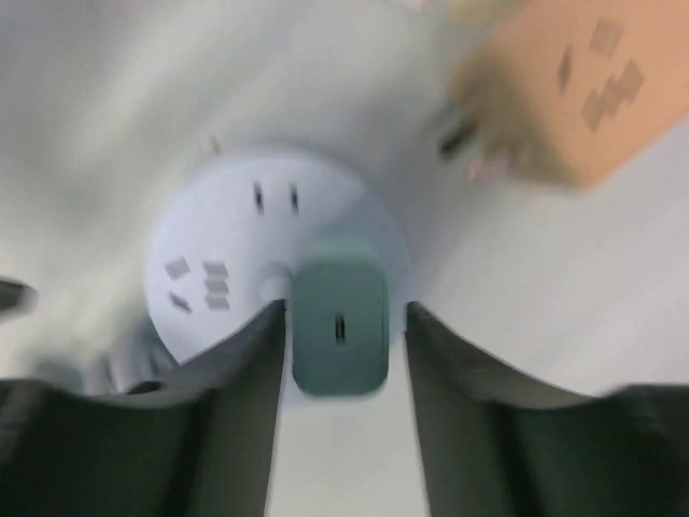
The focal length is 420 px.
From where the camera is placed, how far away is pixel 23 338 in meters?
0.191

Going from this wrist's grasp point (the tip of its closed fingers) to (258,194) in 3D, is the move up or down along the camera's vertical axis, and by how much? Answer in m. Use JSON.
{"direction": "up", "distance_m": 0.041}

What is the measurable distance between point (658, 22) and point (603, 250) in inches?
3.87

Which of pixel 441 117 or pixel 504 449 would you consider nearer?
pixel 504 449

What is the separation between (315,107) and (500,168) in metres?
0.077

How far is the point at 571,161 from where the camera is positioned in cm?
12.4

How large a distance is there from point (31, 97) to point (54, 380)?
126 mm

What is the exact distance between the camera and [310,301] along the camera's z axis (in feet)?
0.378

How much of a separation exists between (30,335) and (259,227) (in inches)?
5.06

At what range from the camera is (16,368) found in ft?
0.637

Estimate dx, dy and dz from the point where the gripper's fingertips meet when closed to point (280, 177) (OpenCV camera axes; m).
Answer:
(-0.023, -0.047, 0.001)

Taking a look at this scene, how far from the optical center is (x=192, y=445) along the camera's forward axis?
0.061 metres

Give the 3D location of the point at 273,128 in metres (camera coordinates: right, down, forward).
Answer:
(-0.031, -0.055, 0.173)

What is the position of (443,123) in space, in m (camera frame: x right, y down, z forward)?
(0.039, -0.057, 0.174)

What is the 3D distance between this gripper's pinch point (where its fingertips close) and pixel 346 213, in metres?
0.034

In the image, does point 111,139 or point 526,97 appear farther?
point 111,139

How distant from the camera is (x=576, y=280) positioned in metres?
0.189

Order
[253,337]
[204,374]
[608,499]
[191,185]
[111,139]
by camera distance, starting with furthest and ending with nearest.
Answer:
[111,139] > [191,185] > [253,337] > [204,374] > [608,499]

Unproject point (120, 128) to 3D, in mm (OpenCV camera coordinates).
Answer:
(-94, -55, 172)

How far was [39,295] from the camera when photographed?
7.35 inches

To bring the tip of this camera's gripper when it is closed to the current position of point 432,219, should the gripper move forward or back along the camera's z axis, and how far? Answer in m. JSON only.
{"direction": "forward", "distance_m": 0.033}

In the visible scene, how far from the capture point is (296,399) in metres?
0.200

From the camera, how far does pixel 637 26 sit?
4.52 inches

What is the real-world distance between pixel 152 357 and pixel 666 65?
21.4 centimetres

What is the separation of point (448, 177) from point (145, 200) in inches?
5.08

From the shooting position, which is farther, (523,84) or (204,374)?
(523,84)

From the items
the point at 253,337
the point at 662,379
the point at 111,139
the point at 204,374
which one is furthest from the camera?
the point at 662,379
